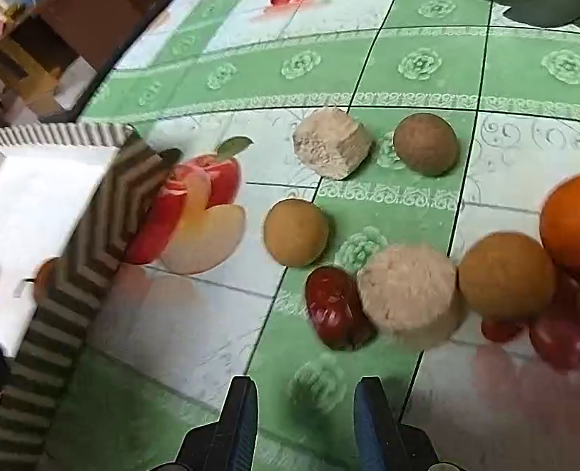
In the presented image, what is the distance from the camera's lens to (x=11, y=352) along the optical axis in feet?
0.70

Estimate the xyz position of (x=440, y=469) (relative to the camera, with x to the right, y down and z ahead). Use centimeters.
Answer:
(2.9, 4.5, 7.3)

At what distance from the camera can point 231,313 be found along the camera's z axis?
0.17 metres

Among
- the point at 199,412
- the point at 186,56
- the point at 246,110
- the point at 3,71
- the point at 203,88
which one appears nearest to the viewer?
the point at 199,412

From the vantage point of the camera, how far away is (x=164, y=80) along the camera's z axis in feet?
0.97

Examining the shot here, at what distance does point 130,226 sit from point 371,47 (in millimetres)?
154

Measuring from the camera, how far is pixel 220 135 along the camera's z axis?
228 millimetres

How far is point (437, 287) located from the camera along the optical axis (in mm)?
118

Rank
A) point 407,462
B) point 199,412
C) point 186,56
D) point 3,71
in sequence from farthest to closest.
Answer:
point 3,71, point 186,56, point 199,412, point 407,462

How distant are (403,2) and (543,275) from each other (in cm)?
19.0

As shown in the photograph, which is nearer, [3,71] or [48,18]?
[48,18]

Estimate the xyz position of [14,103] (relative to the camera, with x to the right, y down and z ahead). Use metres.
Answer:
(-2.496, -1.262, 3.321)

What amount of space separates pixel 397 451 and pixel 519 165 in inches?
4.41

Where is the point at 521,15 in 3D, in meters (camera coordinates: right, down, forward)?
(0.113, -0.113, 0.178)

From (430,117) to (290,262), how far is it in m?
0.07

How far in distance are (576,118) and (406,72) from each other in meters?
0.08

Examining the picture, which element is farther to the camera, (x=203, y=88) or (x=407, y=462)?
(x=203, y=88)

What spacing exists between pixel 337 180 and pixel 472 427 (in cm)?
10.7

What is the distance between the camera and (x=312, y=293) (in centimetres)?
13.6

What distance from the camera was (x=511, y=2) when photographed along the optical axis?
0.606ft

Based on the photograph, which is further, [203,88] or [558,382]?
[203,88]

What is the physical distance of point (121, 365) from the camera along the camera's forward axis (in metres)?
0.18

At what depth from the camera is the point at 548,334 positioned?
11.2 cm
